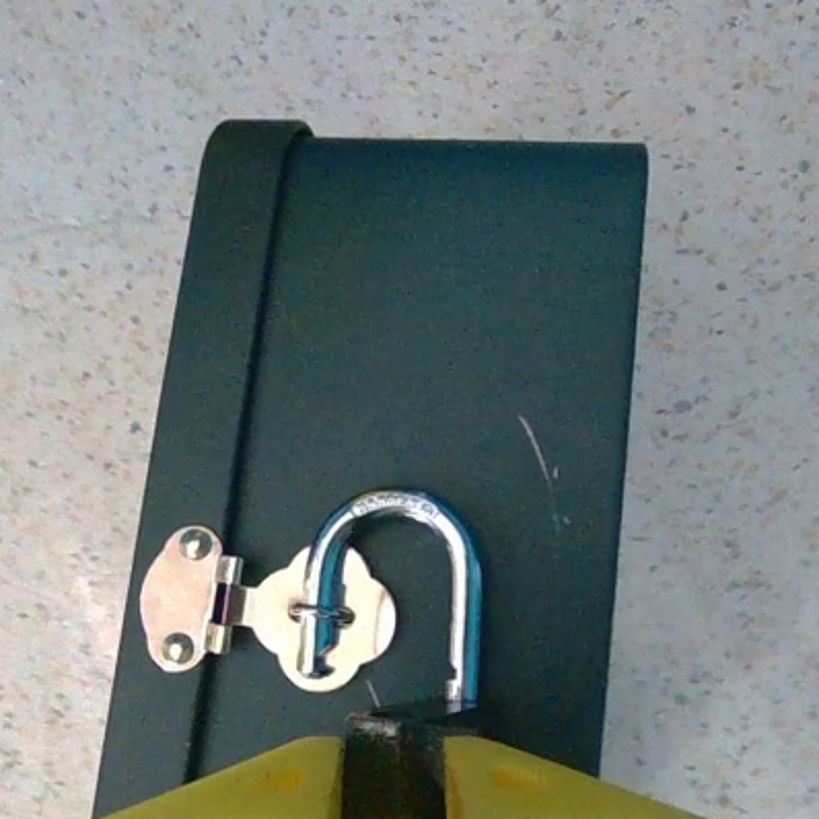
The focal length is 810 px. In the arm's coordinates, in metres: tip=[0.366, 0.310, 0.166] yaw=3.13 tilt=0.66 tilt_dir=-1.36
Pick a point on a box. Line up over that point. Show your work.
Box: pixel (420, 328)
Where the gripper would land: (393, 778)
Offset right in the image ≈ 0.001 m
Offset up in the image ≈ 0.064 m
Image right, in the arm's axes = (cos(yaw), sin(yaw)) = (cos(3.13), sin(3.13)) = (-1.000, 0.012)
Image up, in the arm's axes = (-sin(yaw), cos(yaw)) = (-0.012, -1.000)
Move = offset right * image right + offset up * image up = 0.001 * (-1.000, 0.012) + 0.064 * (-0.012, -1.000) = (-0.002, -0.064) m
Target = tip + move = (0.366, 0.310) + (-0.002, -0.064) = (0.364, 0.246) m
Distance to move = sqrt((-0.002)^2 + (-0.064)^2) = 0.064 m
Lined up before the move (within 0.02 m)? 0.064 >= 0.02, so no
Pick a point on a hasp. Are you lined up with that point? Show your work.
Hasp: pixel (245, 606)
Where the gripper would land: (393, 778)
Offset right in the image ≈ -0.027 m
Offset up in the image ≈ 0.021 m
Image right, in the arm's axes = (cos(yaw), sin(yaw)) = (cos(3.13), sin(3.13)) = (-1.000, 0.012)
Image up, in the arm's axes = (-sin(yaw), cos(yaw)) = (-0.012, -1.000)
Move = offset right * image right + offset up * image up = -0.027 * (-1.000, 0.012) + 0.021 * (-0.012, -1.000) = (0.027, -0.021) m
Target = tip + move = (0.366, 0.310) + (0.027, -0.021) = (0.393, 0.289) m
Distance to move = sqrt(0.027^2 + (-0.021)^2) = 0.034 m
Lined up (within 0.02 m)? 0.034 >= 0.02, so no
